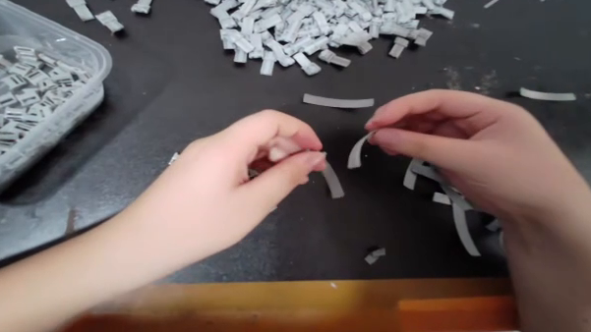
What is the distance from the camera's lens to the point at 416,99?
0.578 feet

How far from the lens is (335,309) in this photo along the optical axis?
238 mm

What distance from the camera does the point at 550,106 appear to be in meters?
0.30

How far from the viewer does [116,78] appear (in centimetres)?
21.6

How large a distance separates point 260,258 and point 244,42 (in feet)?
0.85

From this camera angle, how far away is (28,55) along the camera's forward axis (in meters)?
0.19

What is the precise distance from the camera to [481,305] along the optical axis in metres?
0.26

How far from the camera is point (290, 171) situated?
0.17m

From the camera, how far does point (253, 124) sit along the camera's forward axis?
0.512 feet

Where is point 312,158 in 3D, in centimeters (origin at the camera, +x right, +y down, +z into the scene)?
(0.9, -0.7, 17.8)

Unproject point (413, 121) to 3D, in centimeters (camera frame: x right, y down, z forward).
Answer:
(7.9, -4.1, 21.1)

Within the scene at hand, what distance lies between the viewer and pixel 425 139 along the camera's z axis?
179 mm

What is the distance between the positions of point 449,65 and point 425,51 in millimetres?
28

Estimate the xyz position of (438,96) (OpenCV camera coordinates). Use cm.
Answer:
(8.1, -5.3, 17.4)
